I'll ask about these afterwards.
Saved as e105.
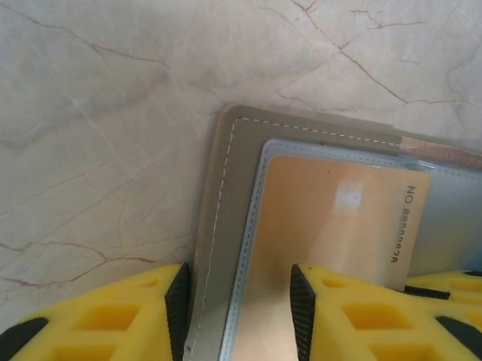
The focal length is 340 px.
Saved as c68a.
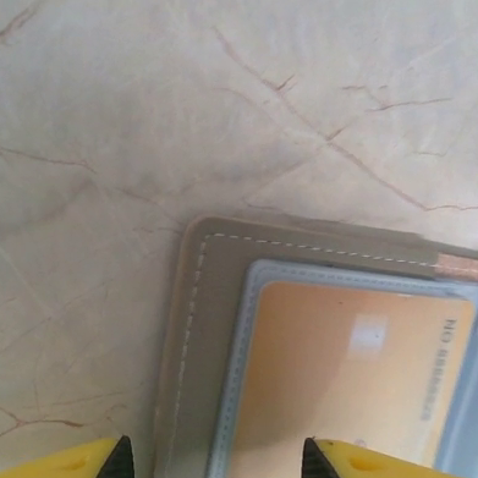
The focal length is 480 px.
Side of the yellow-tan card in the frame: right.
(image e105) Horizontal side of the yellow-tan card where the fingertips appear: left
